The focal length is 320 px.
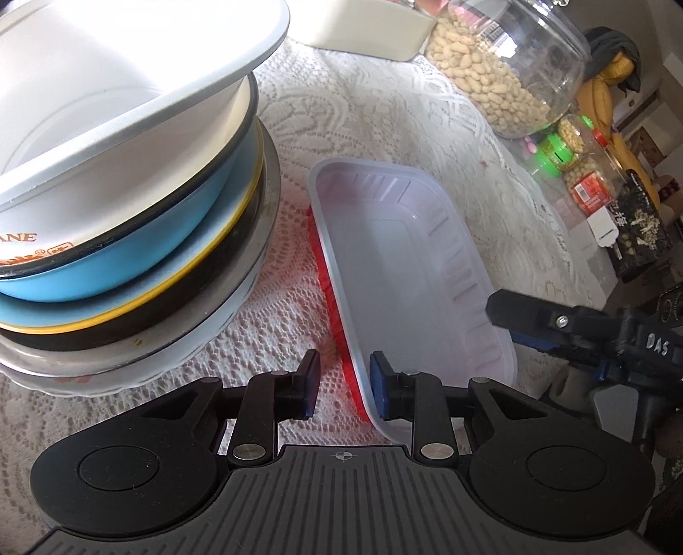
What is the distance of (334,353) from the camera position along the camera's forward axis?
0.177 metres

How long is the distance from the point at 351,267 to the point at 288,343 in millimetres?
63

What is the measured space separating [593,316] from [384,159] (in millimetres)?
219

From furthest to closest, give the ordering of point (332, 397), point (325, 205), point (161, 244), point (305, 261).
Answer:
point (325, 205) > point (305, 261) > point (332, 397) > point (161, 244)

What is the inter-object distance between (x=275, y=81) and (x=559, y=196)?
0.527 metres

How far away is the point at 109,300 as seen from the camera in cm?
7.1

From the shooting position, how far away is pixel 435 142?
0.335 meters

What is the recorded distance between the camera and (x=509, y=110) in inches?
15.20

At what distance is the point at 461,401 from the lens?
8.9 centimetres

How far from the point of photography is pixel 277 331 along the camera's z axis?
16.9 cm

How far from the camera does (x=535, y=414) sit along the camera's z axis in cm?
7.1

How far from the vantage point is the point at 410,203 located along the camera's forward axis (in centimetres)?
23.8

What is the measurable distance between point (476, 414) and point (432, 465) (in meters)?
0.031

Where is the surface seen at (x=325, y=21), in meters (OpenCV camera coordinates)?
(-0.021, -0.324, 0.300)

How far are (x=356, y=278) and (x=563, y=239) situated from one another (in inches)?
15.11

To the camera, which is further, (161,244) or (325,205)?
(325,205)

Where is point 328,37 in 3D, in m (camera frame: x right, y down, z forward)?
(-0.018, -0.317, 0.326)

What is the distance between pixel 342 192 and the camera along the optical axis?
0.715 ft

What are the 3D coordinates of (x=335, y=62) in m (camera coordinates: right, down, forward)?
(-0.009, -0.277, 0.336)

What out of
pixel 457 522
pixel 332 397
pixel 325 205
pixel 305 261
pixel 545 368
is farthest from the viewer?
pixel 545 368

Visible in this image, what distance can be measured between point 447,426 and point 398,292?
5.37 inches

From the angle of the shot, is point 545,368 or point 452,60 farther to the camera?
point 452,60

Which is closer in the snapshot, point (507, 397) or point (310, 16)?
point (507, 397)
